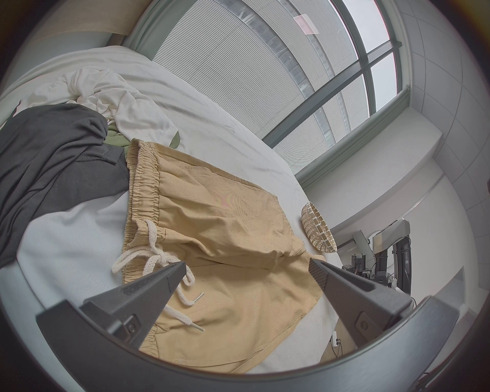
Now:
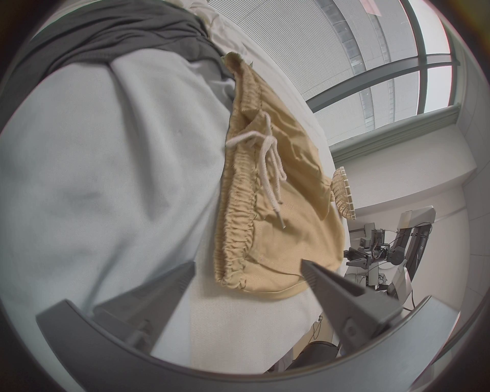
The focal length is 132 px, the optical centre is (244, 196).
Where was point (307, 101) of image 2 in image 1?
[264, 137]
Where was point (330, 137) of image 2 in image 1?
[295, 164]
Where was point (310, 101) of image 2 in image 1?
[268, 136]
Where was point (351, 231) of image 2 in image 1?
[341, 247]
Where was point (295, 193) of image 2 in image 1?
[238, 289]
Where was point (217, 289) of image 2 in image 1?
out of view
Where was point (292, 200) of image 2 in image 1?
[233, 300]
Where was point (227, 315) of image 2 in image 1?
out of view
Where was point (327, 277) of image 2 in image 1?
on the gripper
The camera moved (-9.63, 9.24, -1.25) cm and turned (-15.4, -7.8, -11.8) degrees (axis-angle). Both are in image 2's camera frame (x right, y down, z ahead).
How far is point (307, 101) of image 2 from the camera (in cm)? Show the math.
Match in image 1: (264, 137)
Lens distortion: too large to triangulate
Depth by eye ≈ 116.8 cm
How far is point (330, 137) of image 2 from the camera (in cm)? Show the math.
Match in image 1: (295, 164)
Lens distortion: too large to triangulate
Depth by eye ≈ 146.7 cm
